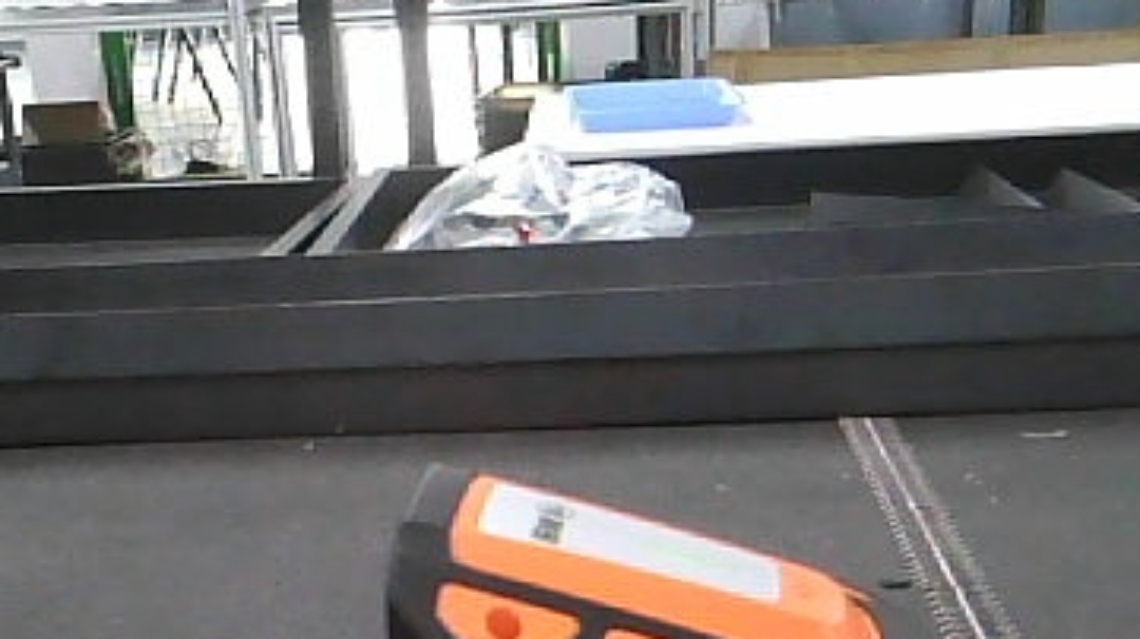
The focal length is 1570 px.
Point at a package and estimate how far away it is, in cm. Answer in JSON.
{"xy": [517, 197], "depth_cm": 158.9}
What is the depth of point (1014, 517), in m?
0.72
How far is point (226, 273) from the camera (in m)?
1.12
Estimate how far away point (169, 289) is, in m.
1.13
